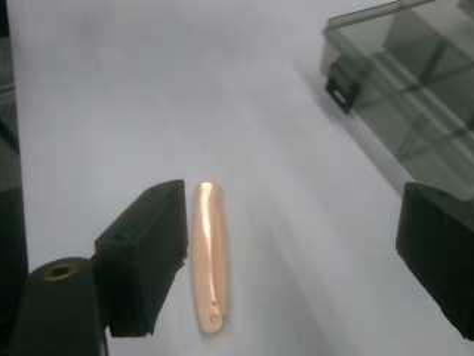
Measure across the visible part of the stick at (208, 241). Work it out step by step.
Real span ≈ 8.1 cm
Endpoints: (205, 181), (213, 334)
Apparent span = √((213 − 205)² + (334 − 181)²) = 153 px
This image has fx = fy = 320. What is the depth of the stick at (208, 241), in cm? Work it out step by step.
Distance from the camera = focal length × real span / apparent span = 320 × 8.1 / 153 = 16.9 cm
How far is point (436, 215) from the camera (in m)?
0.082
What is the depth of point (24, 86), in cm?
23.6
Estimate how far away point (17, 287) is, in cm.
16.6
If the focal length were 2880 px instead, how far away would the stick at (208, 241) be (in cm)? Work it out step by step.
Distance from the camera = focal length × real span / apparent span = 2880 × 8.1 / 153 = 152.5 cm
